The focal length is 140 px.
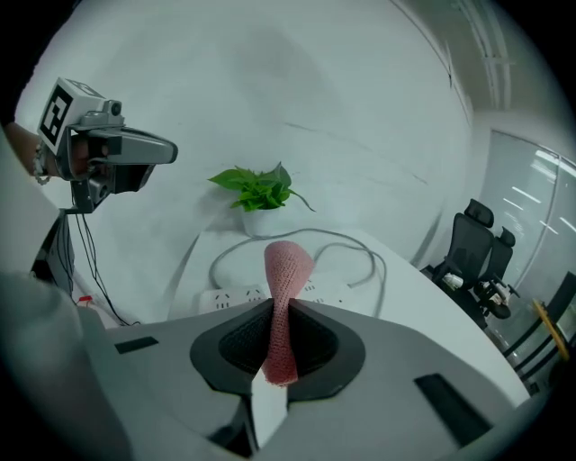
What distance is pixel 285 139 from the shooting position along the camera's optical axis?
33.4 cm

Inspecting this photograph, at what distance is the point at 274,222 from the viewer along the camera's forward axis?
0.366m

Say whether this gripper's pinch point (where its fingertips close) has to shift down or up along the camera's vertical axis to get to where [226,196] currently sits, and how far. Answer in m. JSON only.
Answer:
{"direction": "up", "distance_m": 0.153}

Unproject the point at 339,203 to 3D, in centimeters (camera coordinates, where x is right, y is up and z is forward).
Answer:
(19.9, 10.6, 48.7)

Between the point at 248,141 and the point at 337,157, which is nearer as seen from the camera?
the point at 248,141

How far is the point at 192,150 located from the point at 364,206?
2.093 ft

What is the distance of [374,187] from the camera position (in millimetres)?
506

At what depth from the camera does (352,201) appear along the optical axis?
50.0cm

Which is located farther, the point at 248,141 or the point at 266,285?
the point at 248,141

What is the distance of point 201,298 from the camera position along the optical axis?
0.523 feet

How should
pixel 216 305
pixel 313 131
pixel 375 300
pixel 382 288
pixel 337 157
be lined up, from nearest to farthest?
pixel 216 305 → pixel 375 300 → pixel 382 288 → pixel 313 131 → pixel 337 157

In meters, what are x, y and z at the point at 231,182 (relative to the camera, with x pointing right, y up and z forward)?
(-0.116, 0.105, 0.266)

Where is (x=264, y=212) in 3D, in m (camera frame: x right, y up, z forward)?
(-0.053, 0.045, 0.312)

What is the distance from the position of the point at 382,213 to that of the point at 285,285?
703 millimetres

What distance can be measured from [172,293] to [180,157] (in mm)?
515

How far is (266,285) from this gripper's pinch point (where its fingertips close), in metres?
0.098

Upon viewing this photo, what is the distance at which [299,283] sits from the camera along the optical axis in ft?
0.369

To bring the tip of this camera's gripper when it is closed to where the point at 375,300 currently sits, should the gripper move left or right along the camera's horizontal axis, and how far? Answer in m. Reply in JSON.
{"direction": "right", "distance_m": 0.183}

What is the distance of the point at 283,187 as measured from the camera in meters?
0.340

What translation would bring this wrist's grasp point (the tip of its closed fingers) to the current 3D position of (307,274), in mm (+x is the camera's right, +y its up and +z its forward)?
(26, 13, 17)

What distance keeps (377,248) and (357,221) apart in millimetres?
181

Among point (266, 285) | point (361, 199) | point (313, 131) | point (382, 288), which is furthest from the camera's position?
point (361, 199)

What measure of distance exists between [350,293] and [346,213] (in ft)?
1.276

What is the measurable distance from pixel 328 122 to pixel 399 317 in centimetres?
52.6

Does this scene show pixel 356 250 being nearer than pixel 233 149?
No

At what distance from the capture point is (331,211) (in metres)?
0.491

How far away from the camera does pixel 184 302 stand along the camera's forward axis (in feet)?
0.544
